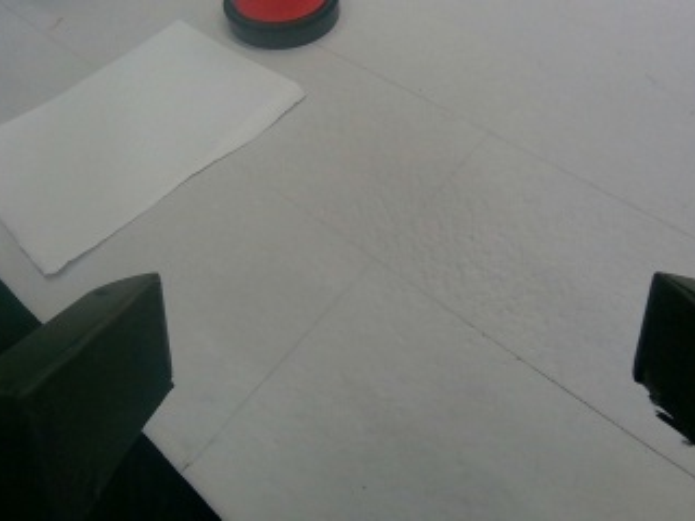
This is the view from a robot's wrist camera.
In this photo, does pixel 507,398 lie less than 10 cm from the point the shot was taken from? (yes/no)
no
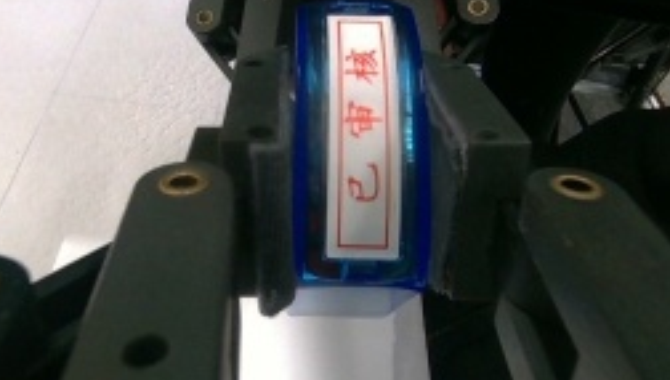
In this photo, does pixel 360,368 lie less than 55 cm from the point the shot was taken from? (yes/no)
yes
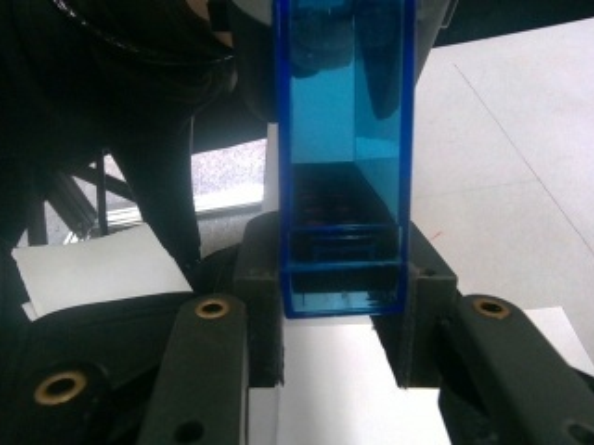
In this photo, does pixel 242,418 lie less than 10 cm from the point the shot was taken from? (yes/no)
yes
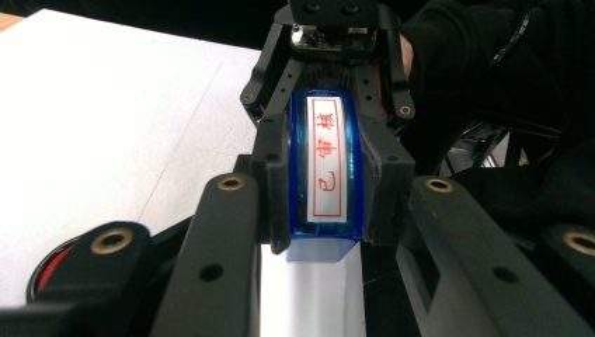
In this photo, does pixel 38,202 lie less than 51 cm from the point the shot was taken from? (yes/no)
yes
